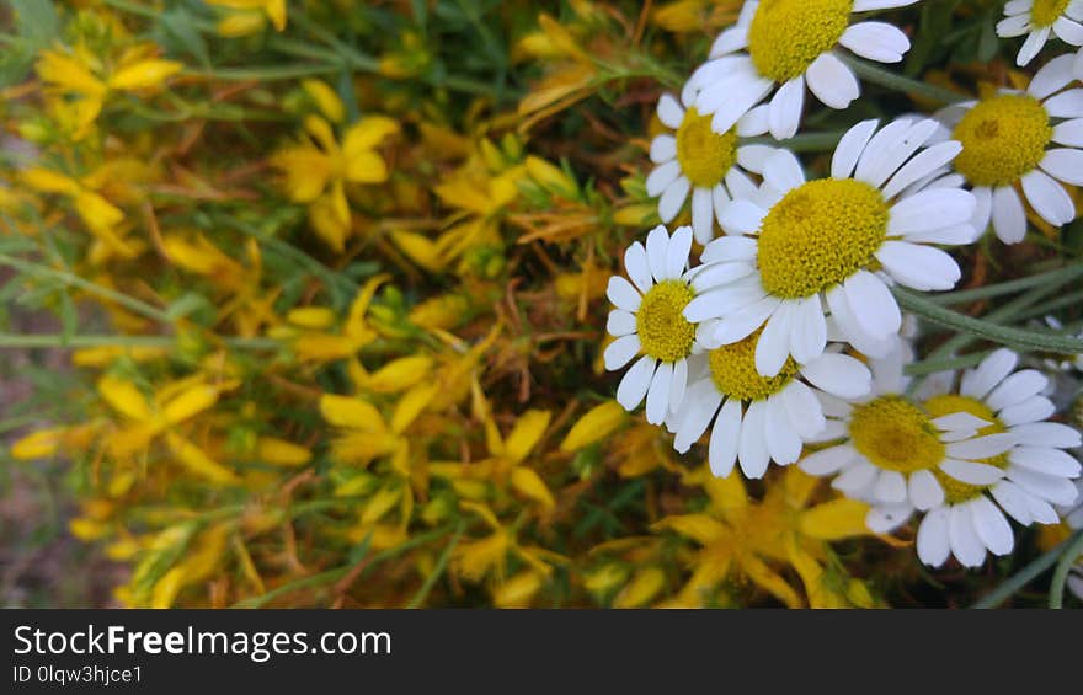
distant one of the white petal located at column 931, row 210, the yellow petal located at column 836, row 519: The yellow petal
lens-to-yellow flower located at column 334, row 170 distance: 0.143 m
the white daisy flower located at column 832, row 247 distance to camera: 0.090 m
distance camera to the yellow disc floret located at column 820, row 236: 0.091 m
